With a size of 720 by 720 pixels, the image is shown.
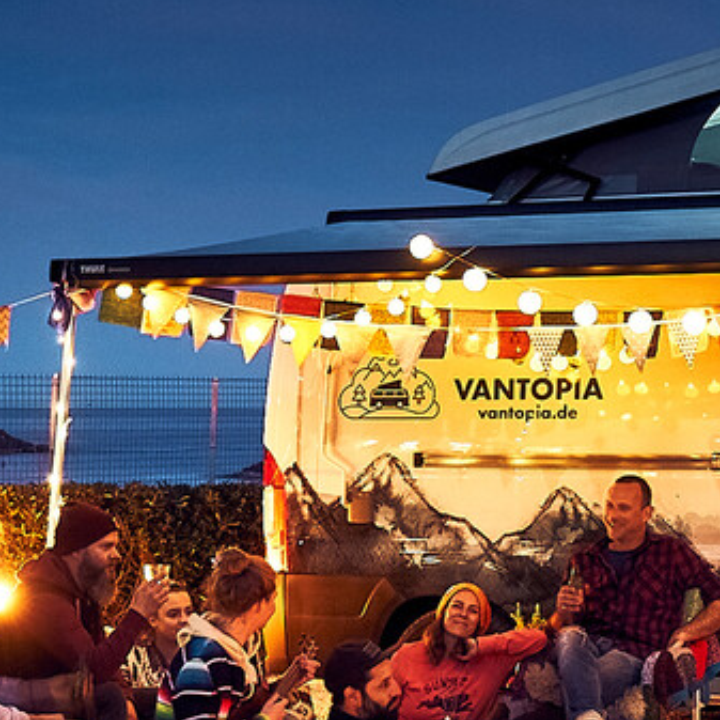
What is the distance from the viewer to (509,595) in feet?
24.9

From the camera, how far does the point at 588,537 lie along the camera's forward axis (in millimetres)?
7487

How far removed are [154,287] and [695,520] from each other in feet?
8.03

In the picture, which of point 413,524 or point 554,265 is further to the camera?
point 413,524

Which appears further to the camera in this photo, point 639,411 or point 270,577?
point 639,411

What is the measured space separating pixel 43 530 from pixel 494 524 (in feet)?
14.8

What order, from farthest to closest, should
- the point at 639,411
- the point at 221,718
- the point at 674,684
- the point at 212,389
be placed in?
the point at 212,389
the point at 639,411
the point at 674,684
the point at 221,718

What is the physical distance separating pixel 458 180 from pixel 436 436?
279 cm

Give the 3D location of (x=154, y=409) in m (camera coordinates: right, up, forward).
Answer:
(-2.11, -0.51, 18.08)

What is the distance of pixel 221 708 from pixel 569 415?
302 centimetres

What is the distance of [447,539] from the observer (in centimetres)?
768

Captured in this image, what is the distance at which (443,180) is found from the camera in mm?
10228

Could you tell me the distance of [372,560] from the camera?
7690 millimetres

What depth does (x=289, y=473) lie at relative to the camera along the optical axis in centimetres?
788

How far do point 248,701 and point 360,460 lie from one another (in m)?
2.85

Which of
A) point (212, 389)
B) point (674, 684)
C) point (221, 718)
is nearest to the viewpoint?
point (221, 718)

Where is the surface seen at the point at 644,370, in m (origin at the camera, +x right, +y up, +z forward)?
(1.22, -0.05, 7.45)

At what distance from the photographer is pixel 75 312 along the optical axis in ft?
22.4

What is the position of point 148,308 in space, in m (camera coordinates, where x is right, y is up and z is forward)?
(-0.86, 0.21, 7.17)

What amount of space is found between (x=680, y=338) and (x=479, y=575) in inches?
62.7

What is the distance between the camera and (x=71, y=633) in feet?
18.6

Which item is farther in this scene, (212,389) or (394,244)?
(212,389)

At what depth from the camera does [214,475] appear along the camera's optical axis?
15.6 metres
